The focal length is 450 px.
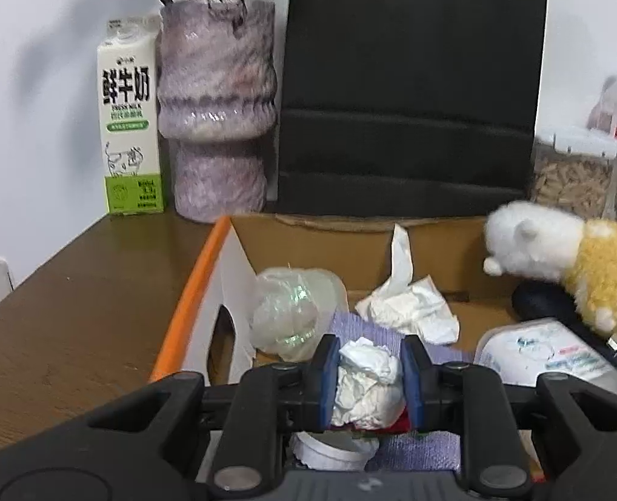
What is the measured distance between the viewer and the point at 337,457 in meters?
0.18

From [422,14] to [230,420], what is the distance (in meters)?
0.41

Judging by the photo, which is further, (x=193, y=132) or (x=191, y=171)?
(x=191, y=171)

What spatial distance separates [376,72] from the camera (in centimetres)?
41.1

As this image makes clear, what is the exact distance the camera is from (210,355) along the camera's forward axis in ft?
0.74

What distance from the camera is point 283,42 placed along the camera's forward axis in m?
0.49

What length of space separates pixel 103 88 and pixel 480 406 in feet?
1.69

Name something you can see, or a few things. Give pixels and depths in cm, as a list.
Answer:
- crumpled white paper ball (366, 378): 12.6 cm
- milk carton (130, 132): 48.8 cm
- orange cardboard box (188, 314): 21.3 cm
- black paper bag (412, 72): 40.5 cm

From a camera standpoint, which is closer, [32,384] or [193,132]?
[32,384]

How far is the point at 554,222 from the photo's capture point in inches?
10.77

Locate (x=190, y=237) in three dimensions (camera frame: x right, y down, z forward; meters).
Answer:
(-0.126, -0.013, 0.471)

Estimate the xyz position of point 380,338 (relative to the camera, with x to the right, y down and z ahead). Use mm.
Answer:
(43, 54, 268)

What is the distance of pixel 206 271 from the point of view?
0.25 meters

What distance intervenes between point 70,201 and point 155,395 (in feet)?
2.21

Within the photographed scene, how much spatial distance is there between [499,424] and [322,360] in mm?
52

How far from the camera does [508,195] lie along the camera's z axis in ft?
1.42

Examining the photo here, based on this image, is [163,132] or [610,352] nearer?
[610,352]

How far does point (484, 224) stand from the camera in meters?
0.32
